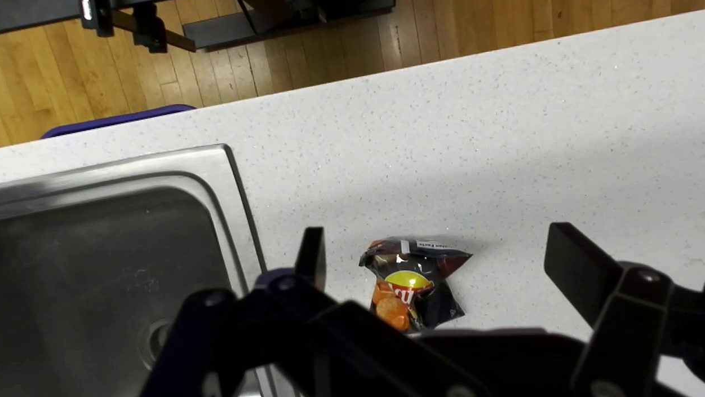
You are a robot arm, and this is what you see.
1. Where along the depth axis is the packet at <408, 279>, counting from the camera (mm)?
around 431 millimeters
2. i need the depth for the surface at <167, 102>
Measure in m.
around 1.328 meters
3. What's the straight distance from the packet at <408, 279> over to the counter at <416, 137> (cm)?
around 15.9 centimeters
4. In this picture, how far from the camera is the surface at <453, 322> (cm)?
around 52.7 centimeters
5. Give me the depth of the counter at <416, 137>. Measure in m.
around 0.468 meters
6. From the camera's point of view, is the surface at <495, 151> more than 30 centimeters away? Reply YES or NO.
YES
